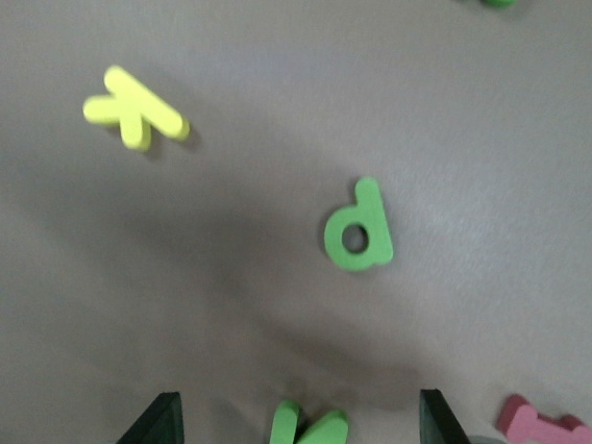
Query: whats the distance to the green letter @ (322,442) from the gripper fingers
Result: Approximately 18 mm.
